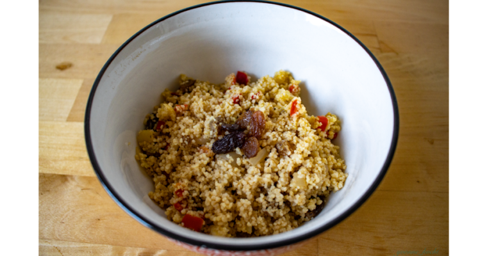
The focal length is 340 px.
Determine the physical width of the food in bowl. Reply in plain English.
The real width of the food in bowl is roughly 95 millimeters.

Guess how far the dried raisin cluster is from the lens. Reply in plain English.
The photo places the dried raisin cluster at a depth of 156 millimeters.

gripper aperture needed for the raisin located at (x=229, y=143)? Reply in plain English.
To grasp the raisin located at (x=229, y=143), the gripper must open about 8 millimeters.

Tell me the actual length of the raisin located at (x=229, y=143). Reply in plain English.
The length of the raisin located at (x=229, y=143) is about 16 millimeters.

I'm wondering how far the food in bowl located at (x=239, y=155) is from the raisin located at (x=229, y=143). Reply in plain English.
The distance from the raisin located at (x=229, y=143) to the food in bowl located at (x=239, y=155) is 8 millimeters.

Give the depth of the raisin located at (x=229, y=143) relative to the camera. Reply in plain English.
The raisin located at (x=229, y=143) is at a depth of 156 millimeters.

